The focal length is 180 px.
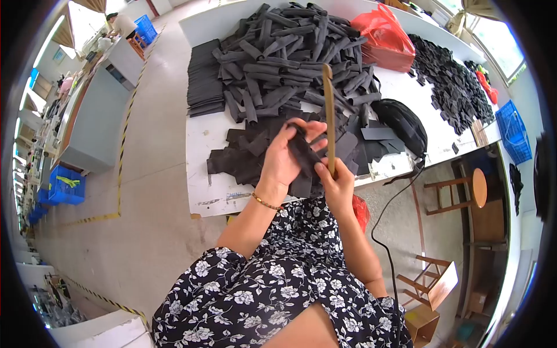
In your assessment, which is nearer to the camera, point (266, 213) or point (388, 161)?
point (266, 213)

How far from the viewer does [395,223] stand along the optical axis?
1.209 metres

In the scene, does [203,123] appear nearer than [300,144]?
No

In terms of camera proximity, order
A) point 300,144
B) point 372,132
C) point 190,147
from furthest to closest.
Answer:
point 190,147 > point 372,132 > point 300,144

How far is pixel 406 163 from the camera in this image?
0.550 metres

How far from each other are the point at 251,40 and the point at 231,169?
0.507 meters

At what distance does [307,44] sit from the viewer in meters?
0.501

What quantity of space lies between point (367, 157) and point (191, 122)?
0.676 m

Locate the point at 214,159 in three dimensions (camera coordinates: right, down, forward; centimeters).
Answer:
(-20.9, -5.7, 56.8)

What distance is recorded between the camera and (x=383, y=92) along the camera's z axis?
61.3 centimetres

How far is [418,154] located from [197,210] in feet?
2.747

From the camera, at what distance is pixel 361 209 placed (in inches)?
44.70

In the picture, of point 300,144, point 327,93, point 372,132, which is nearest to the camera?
point 327,93

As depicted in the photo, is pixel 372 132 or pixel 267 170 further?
pixel 372 132

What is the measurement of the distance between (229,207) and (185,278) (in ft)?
1.072

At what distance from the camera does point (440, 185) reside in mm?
1211

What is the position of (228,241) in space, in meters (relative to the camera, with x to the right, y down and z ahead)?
(-0.104, 0.140, 0.359)

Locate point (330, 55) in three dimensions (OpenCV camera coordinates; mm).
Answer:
(194, -443, 522)

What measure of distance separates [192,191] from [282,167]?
383mm

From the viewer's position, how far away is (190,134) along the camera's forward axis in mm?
623

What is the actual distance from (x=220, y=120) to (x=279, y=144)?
1.276 feet

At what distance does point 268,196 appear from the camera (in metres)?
0.347

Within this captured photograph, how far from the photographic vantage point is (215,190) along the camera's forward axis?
22.08 inches
